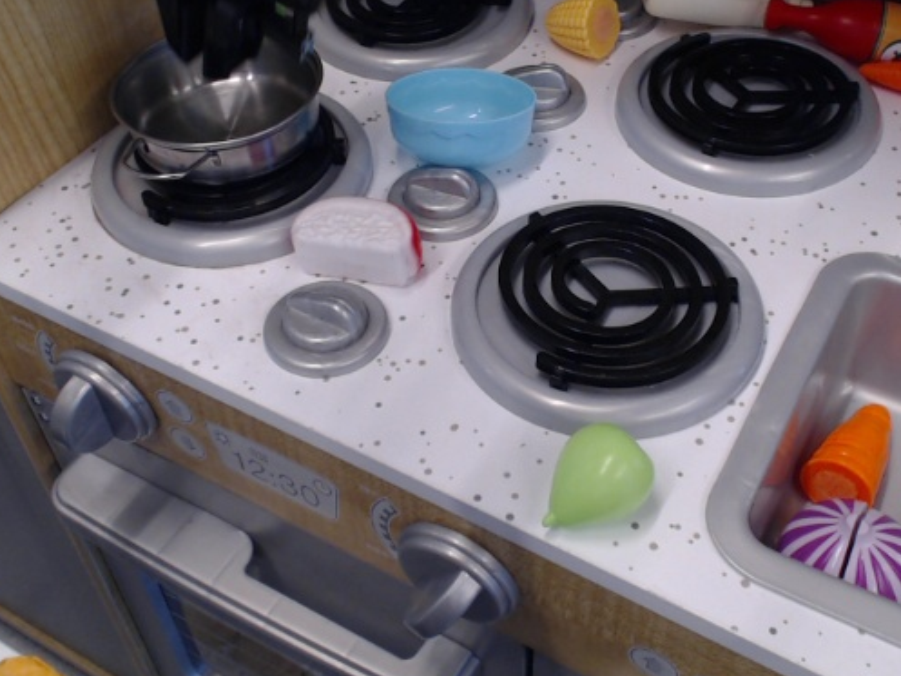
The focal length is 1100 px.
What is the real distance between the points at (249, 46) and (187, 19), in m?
0.030
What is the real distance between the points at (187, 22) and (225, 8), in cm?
3.9
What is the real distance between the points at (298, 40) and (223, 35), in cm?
3.4
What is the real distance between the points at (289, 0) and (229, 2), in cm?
3.0
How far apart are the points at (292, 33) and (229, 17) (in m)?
0.027
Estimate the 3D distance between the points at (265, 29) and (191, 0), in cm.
4.2
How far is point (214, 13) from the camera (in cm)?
47.3
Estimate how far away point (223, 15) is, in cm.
47.1
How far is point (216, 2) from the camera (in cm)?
47.5
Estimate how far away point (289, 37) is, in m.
0.475
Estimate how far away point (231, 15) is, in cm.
47.0
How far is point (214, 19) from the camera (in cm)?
47.6
